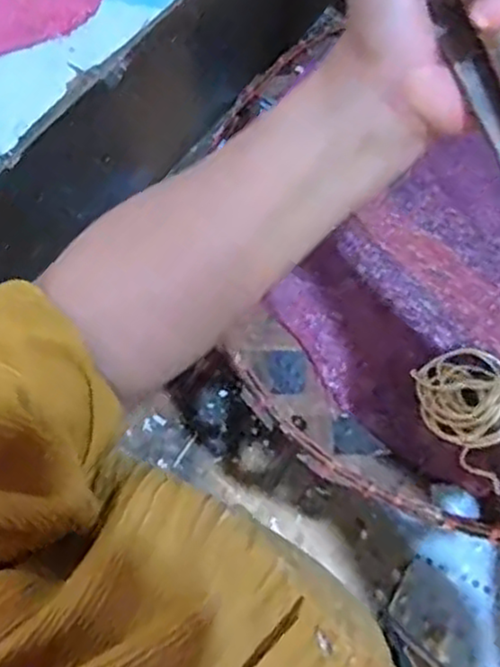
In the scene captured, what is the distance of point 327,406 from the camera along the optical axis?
44.3 cm

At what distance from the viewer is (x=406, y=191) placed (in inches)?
19.51

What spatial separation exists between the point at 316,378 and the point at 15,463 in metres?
0.234

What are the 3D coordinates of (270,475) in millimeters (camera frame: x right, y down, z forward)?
(13, 117, 634)

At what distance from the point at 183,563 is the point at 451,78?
0.216 metres

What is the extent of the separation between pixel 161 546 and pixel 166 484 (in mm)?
46

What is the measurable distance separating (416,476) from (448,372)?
6.7 centimetres

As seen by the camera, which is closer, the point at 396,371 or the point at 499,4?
the point at 499,4

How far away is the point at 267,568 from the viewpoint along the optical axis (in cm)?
33.0

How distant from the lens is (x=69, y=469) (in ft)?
0.882

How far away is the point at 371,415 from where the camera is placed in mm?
447

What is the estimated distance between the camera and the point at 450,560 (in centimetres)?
63.0

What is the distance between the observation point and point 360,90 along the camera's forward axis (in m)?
0.276

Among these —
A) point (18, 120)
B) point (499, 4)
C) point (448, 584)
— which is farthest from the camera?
point (448, 584)

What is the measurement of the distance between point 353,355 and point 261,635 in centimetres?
20.1

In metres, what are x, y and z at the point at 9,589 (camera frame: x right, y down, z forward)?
(-0.080, 0.083, 0.236)

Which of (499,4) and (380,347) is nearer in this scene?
(499,4)

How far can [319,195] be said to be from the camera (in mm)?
300

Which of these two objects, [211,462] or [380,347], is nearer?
[380,347]

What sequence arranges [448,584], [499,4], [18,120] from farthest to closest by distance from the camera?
[448,584]
[18,120]
[499,4]

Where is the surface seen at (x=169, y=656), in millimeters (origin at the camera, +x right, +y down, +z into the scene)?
(-27, 98, 231)

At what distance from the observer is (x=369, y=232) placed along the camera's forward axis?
0.482 m

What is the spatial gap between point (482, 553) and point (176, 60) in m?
0.469
